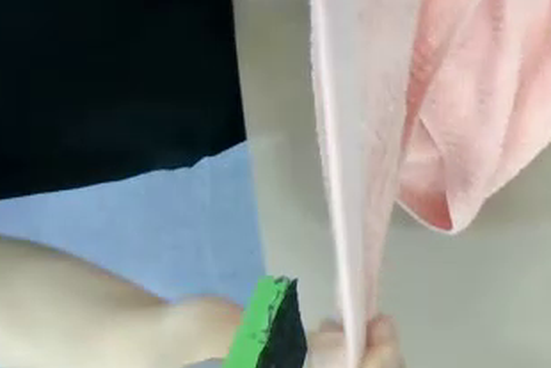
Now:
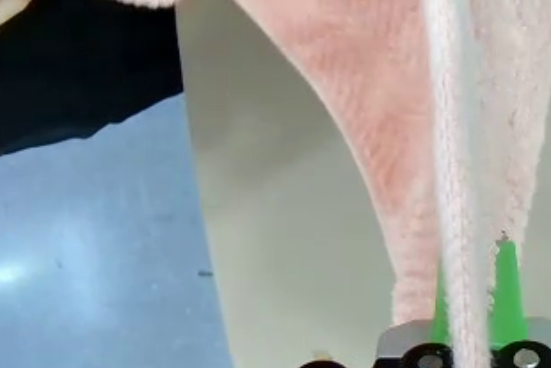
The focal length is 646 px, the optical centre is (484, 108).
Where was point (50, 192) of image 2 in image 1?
[118, 255]
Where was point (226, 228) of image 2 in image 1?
[276, 237]
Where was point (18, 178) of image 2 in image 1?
[87, 242]
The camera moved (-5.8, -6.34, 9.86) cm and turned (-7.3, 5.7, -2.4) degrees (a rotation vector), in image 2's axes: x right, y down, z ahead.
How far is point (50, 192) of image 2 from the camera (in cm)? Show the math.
In image 1: (118, 255)
Lens distortion: too large to triangulate
Depth ≈ 168.9 cm
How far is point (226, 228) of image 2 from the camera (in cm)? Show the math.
In image 1: (276, 237)
Lens distortion: too large to triangulate
Depth ≈ 54.3 cm
